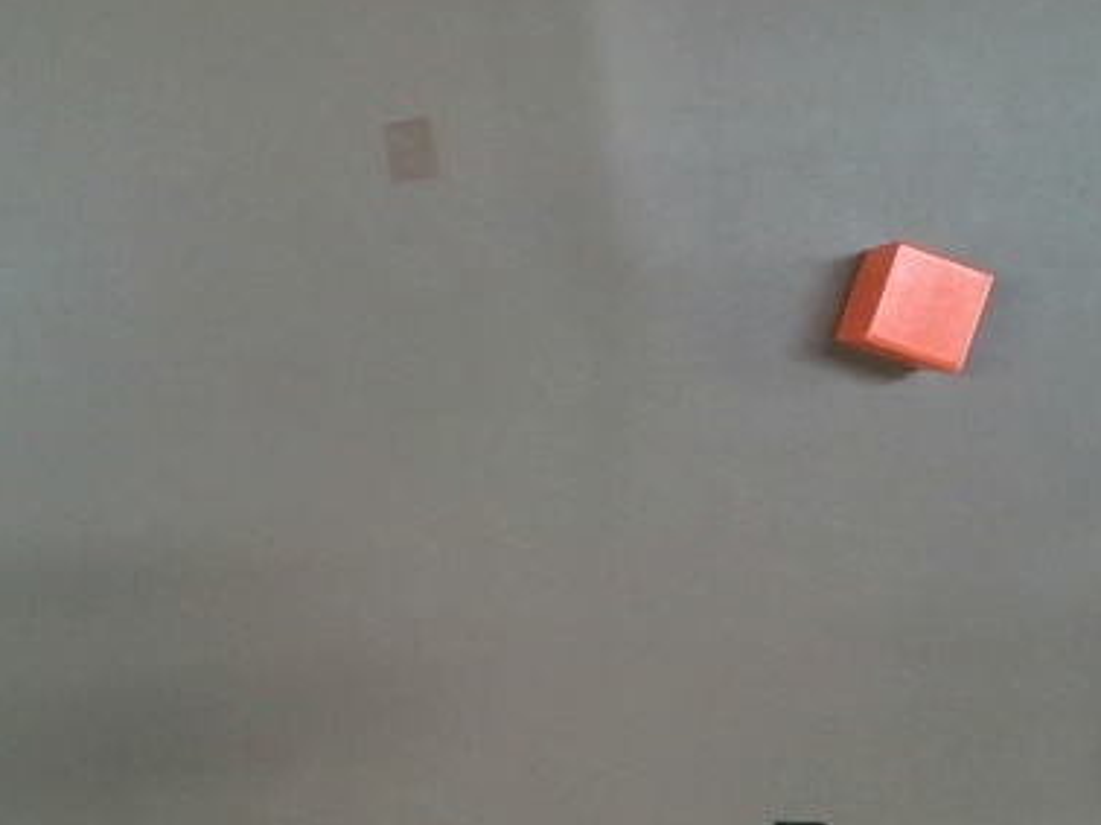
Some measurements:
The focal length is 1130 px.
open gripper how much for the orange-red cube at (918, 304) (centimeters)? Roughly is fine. ~6cm
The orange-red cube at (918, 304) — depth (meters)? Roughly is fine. ~0.53m
